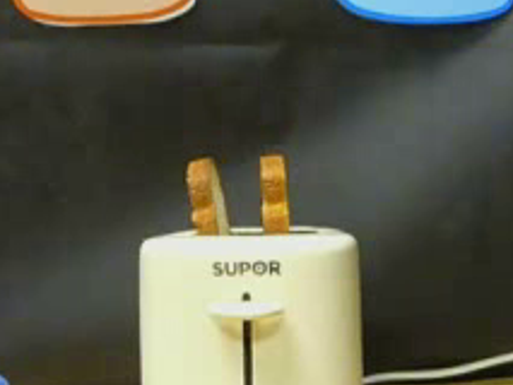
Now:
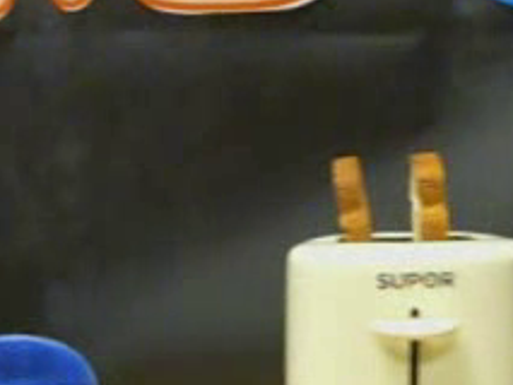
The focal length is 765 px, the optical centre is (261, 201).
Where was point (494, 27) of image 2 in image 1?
[352, 38]
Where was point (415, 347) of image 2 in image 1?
[247, 327]
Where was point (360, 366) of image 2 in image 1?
[202, 345]
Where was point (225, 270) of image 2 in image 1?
[98, 262]
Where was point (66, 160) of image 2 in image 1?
out of view
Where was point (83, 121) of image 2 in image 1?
out of view
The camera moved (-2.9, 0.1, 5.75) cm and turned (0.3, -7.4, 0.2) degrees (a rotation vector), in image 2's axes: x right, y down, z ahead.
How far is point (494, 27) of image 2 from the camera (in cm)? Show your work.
In image 1: (352, 38)
Lens distortion: too large to triangulate
Depth: about 62.9 cm
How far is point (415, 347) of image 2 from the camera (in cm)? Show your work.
In image 1: (247, 327)
Lens distortion: too large to triangulate
Depth: about 37.1 cm
